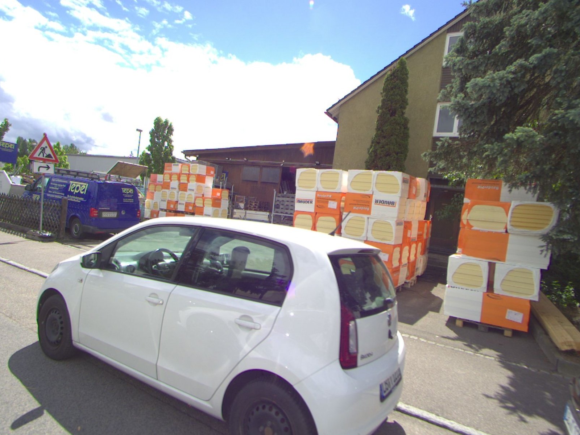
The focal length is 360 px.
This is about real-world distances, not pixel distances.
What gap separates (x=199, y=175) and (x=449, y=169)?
13.4 m

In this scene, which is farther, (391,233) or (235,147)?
(235,147)

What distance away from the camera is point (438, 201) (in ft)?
46.6

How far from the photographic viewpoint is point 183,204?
18.9 m

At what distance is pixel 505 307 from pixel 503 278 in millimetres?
430

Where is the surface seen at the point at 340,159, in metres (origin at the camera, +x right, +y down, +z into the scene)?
(2.23, -2.48, 16.03)

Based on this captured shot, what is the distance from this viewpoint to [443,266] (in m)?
12.3

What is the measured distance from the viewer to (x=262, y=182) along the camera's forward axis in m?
24.0

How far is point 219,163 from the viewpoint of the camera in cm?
2600

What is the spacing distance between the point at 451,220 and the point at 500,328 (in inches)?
238

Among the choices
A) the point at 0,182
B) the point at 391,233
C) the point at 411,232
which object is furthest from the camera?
the point at 0,182

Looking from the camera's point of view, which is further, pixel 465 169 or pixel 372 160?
pixel 372 160

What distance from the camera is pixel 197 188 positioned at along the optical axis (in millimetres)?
18449

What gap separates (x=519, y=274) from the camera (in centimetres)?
564

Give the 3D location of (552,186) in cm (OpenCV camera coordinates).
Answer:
(349, -39, 482)

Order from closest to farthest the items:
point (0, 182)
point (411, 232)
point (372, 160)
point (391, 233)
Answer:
1. point (391, 233)
2. point (411, 232)
3. point (372, 160)
4. point (0, 182)

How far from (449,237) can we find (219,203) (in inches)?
422

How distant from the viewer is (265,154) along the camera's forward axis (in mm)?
24040

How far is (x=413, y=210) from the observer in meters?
8.17

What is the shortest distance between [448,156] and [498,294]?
8.70ft

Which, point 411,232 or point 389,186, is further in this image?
point 411,232

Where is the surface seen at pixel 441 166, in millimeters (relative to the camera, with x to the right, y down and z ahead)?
(3263, -1053, 7792)

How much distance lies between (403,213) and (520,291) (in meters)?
2.64
